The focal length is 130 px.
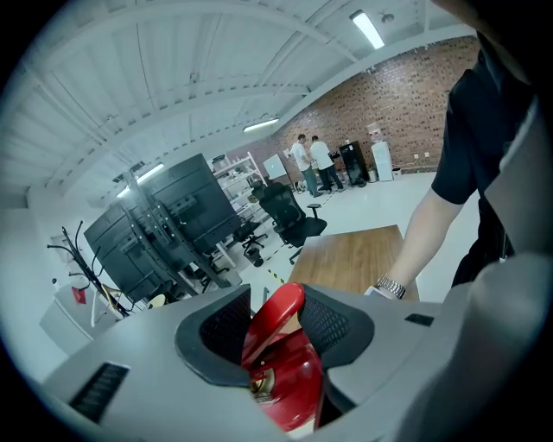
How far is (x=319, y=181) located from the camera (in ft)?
13.618

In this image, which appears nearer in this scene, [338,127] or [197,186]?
[197,186]

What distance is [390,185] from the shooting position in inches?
86.28

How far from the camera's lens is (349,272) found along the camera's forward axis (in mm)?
533

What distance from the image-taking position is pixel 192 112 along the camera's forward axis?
1.795 meters

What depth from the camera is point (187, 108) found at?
1459 millimetres

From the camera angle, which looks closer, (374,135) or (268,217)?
(374,135)

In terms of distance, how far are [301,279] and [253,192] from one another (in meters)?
2.615

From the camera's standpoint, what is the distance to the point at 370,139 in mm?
2397

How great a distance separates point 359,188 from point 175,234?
11.578ft

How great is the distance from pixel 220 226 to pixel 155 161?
313.4 cm

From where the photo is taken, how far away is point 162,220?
2.379 feet

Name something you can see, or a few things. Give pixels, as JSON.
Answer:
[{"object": "brick wall", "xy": [389, 96]}]

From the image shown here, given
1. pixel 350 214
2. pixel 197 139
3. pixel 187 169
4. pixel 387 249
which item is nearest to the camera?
pixel 387 249

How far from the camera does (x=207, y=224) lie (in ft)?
3.131

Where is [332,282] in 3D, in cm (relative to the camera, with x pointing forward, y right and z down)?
(53.7, 28.0, 31.0)

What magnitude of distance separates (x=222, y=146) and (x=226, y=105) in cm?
161.6

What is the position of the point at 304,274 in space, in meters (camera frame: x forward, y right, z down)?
(0.667, 0.177, 0.316)
